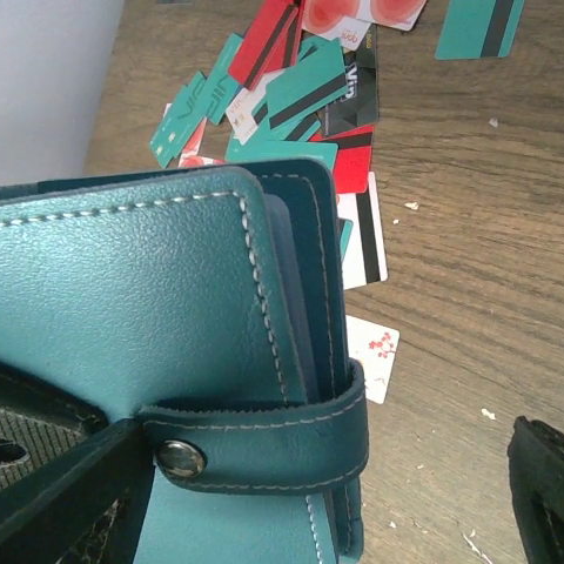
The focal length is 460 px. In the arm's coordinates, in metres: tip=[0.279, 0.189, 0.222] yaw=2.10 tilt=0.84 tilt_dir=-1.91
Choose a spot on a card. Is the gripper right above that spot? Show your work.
Card: at (479, 28)
Where the gripper would land: (331, 447)
Error right in the image ≈ -0.022 m (as if seen from straight overhead; perspective puts the point's pixel right of the landing spot)
Error up in the image ≈ 0.240 m
Image right, in the arm's axes = (cos(yaw), sin(yaw)) = (cos(2.10), sin(2.10)) = (-0.505, 0.863)
Image up, in the arm's axes = (-sin(yaw), cos(yaw)) = (-0.863, -0.505)
Move = error right · image right + error up · image up = -0.022 · (-0.505, 0.863) + 0.240 · (-0.863, -0.505) = (-0.196, -0.140) m
New position = tip + move = (0.279, 0.189) + (-0.196, -0.140) = (0.083, 0.049) m
Distance to move = √((-0.196)² + (-0.140)²) = 0.241 m
Lined up (within 0.02 m)? 0.241 ≥ 0.02, so no
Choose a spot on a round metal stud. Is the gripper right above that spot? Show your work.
Round metal stud: at (179, 457)
Where the gripper would land: (331, 447)
Error right in the image ≈ -0.020 m
Error up in the image ≈ -0.001 m
Image right, in the arm's axes = (cos(yaw), sin(yaw)) = (cos(2.10), sin(2.10)) = (-0.505, 0.863)
Image up, in the arm's axes = (-sin(yaw), cos(yaw)) = (-0.863, -0.505)
Move = error right · image right + error up · image up = -0.020 · (-0.505, 0.863) + (-0.001) · (-0.863, -0.505) = (0.011, -0.017) m
New position = tip + move = (0.279, 0.189) + (0.011, -0.017) = (0.290, 0.172) m
Distance to move = √(0.011² + (-0.017)²) = 0.02025 m
Lined up (within 0.02 m)? 0.02025 ≥ 0.02, so no
